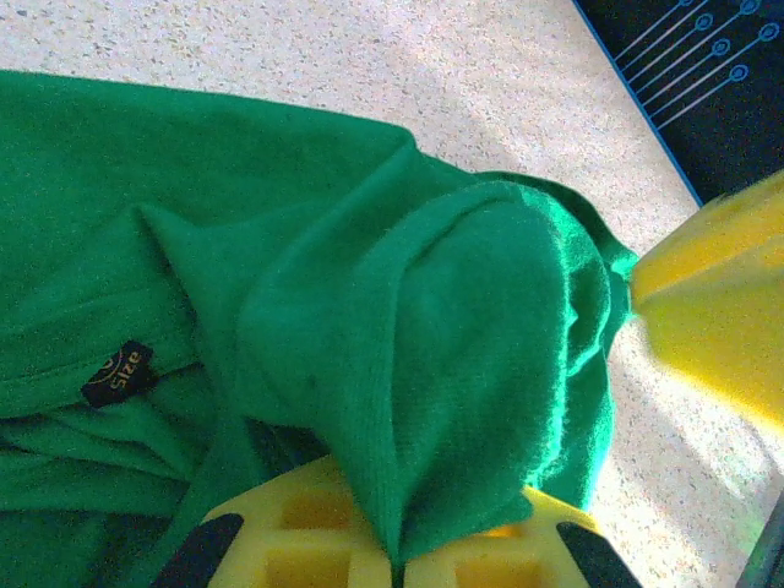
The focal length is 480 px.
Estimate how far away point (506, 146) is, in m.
0.366
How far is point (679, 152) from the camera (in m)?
0.592
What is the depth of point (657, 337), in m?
0.097
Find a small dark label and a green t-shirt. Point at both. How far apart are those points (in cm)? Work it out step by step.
Small dark label: at (126, 374), depth ≈ 12.7 cm
Green t-shirt: at (390, 309), depth ≈ 6.9 cm
Gap in the image plane ≈ 7.4 cm
Depth gap = 12.7 - 6.9 = 5.8 cm
Straight-line distance = sqrt(gap in the image plane^2 + depth gap^2) = sqrt(7.4^2 + 5.8^2) = 9.4 cm
